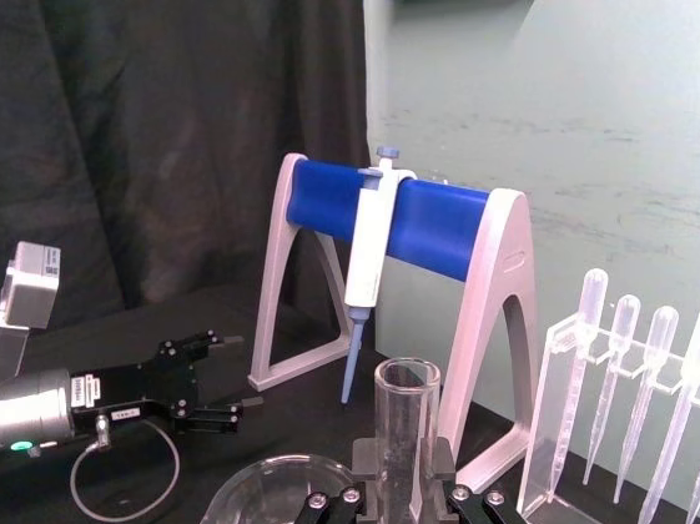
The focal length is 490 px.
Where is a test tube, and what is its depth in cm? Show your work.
Position in the image: (407, 381)
Endpoints: (378, 456), (432, 456)
Size in the image = 432 − 378 = 54 px
Physical size ≈ 1.5 cm
Depth = focal length × physical size / size in the image = 490 × 1.5 / 54 = 13.6 cm
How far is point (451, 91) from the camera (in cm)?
80.7
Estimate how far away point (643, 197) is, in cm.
64.4
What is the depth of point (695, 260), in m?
0.623
